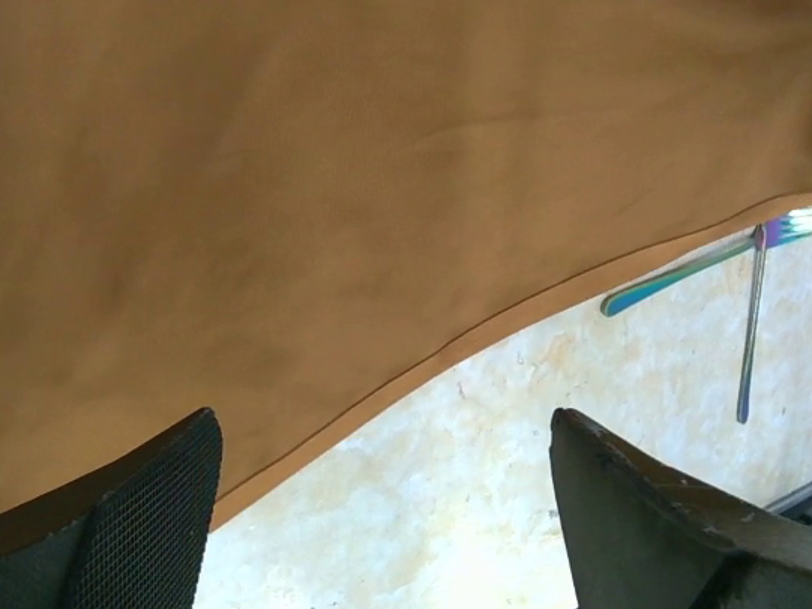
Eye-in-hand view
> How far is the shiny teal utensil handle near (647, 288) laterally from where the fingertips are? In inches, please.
Estimate: 5.9 inches to the right.
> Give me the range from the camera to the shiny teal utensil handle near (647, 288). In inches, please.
Roughly 14.6 inches from the viewpoint.
